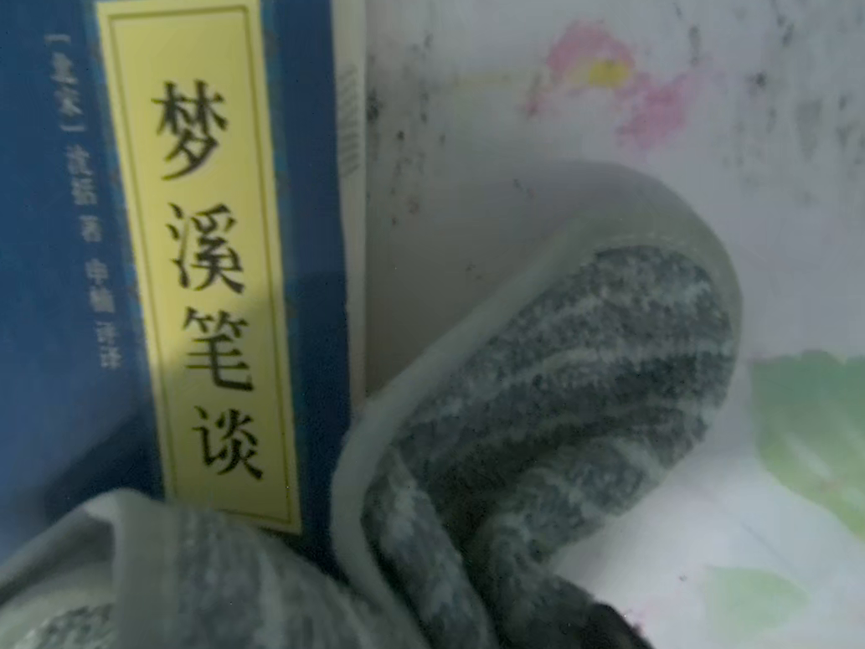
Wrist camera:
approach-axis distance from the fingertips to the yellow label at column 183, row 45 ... 0.035 metres
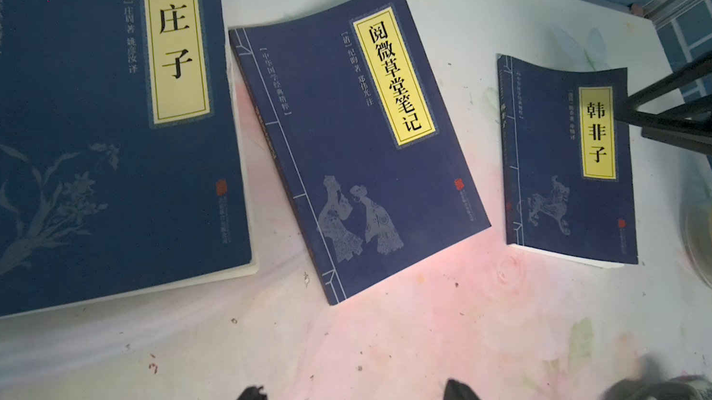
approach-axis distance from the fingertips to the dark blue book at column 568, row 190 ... 0.208 metres
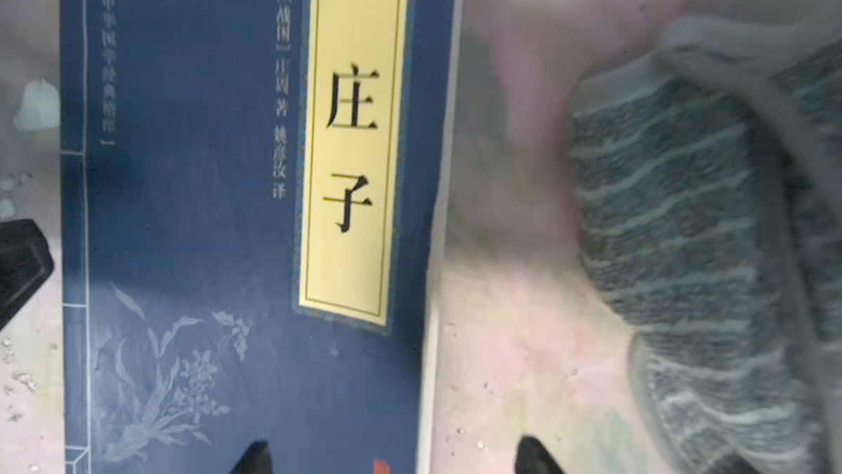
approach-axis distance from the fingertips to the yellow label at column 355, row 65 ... 0.072 metres
